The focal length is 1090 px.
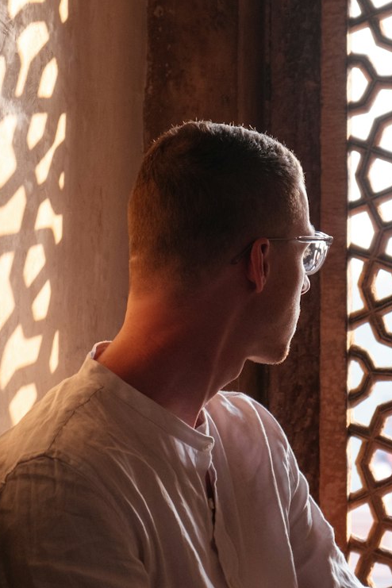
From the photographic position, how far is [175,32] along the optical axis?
2.63 meters

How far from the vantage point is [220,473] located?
186cm

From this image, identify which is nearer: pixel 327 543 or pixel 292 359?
pixel 327 543

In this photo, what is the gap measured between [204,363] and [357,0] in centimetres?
129

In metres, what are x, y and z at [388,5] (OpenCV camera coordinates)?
(0.47, -0.70, 2.66)

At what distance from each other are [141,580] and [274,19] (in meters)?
1.66

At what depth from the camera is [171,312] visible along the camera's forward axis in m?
1.77

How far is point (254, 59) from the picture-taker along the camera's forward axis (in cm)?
268

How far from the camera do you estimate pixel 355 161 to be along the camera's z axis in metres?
2.72

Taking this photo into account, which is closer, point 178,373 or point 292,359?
point 178,373

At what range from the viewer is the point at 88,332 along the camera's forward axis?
2215 mm

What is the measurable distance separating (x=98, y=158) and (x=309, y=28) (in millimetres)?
765

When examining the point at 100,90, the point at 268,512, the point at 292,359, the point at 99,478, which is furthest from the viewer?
the point at 292,359

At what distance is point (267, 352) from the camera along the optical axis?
189 cm

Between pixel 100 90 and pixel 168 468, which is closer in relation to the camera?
pixel 168 468

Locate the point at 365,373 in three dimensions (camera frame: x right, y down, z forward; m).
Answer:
(0.41, 0.19, 2.64)

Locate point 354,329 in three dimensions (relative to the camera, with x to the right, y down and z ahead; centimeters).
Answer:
(39, 9, 268)

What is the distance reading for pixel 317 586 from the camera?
204cm

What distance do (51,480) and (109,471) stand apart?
0.30ft

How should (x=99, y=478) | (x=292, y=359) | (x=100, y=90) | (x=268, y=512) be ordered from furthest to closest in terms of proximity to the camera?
(x=292, y=359), (x=100, y=90), (x=268, y=512), (x=99, y=478)

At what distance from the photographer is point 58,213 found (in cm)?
200

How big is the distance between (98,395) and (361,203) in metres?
1.19

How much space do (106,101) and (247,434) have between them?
80 centimetres
